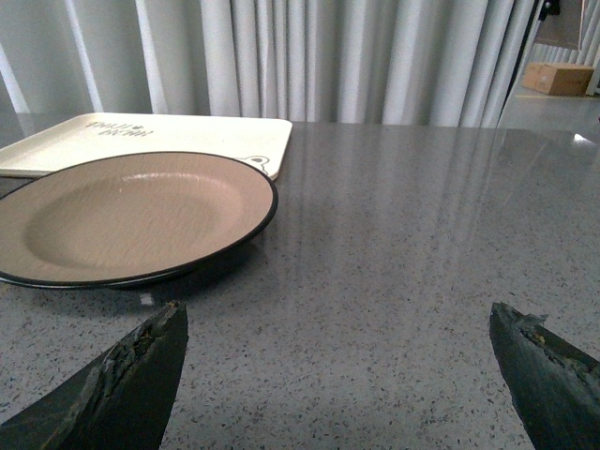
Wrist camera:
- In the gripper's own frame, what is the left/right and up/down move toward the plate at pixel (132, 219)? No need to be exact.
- It's 16 cm to the left and 9 cm down in the gripper's frame.
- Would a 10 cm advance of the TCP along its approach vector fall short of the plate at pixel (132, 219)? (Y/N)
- Y
